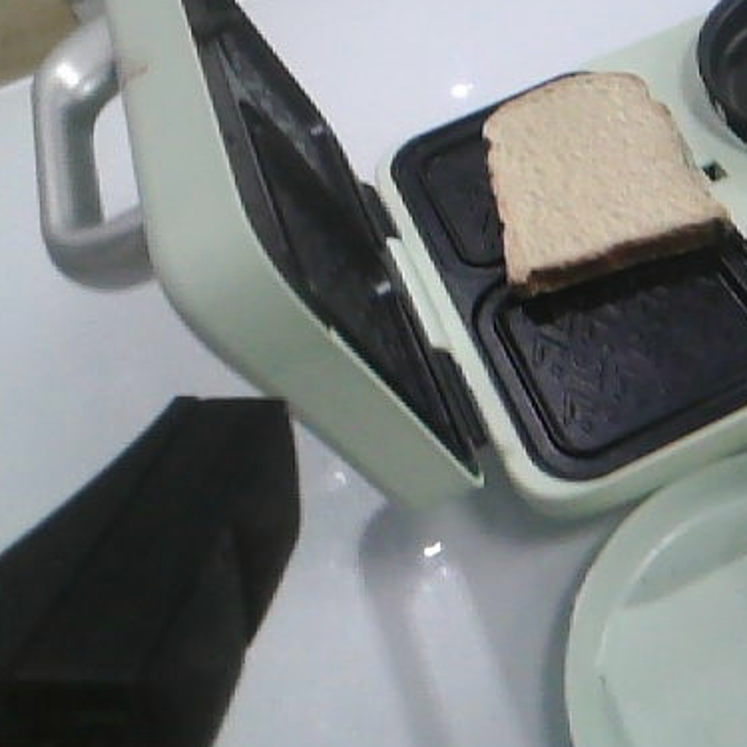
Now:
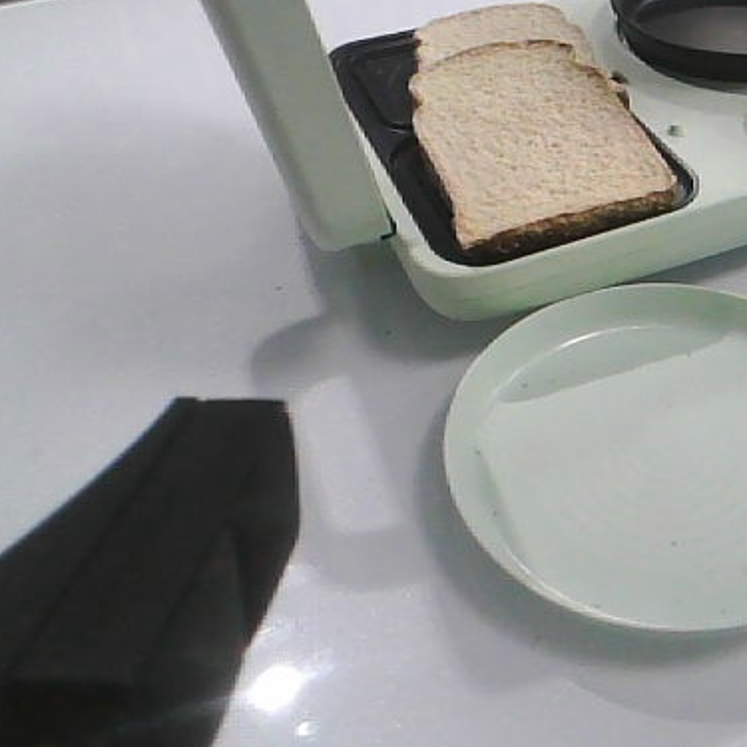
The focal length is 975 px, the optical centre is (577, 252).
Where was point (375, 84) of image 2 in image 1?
[446, 199]
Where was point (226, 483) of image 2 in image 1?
on the gripper
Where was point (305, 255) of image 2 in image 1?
hidden
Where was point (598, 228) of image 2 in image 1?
[708, 415]
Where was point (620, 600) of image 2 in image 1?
out of view
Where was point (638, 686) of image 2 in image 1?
out of view
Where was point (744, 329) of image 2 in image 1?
out of view
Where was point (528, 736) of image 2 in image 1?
out of view
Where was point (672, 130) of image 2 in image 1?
out of view
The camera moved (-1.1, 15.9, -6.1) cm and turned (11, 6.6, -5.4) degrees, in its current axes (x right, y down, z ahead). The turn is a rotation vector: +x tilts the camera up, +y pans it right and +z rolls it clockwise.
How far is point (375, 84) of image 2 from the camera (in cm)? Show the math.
In image 1: (446, 199)
Lens distortion: small
Without the rotation = (446, 199) rotated by (-11, -6.6, 5.4) degrees = (325, 370)
Parallax in y = 370 - 84 = 286 px
Pixels from centre = 370 - 252 = 118 px
Depth = (focal length × move down - pixels from centre × move ahead) / parallax = (975 × 15.9 - 118 × (-6.1)) / 286 = (15502.5 - (-719.8)) / 286 = 16222.3 / 286 = 56.7 cm
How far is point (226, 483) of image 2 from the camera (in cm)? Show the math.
In image 1: it moves with the camera, so can't triangulate
Estimated depth ≈ 9.0 cm
